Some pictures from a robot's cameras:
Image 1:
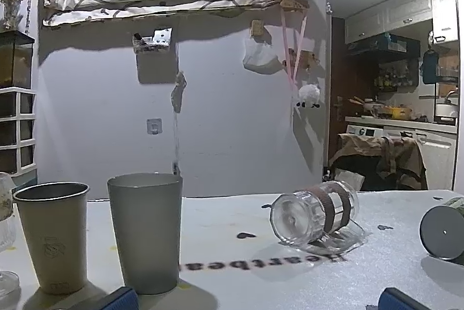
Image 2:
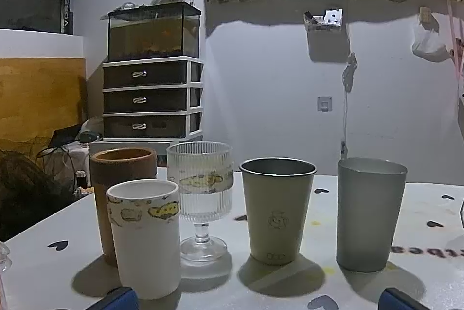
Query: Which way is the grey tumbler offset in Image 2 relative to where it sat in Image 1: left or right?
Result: right
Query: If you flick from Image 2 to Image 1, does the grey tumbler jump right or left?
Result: left
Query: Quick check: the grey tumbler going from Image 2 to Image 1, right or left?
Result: left
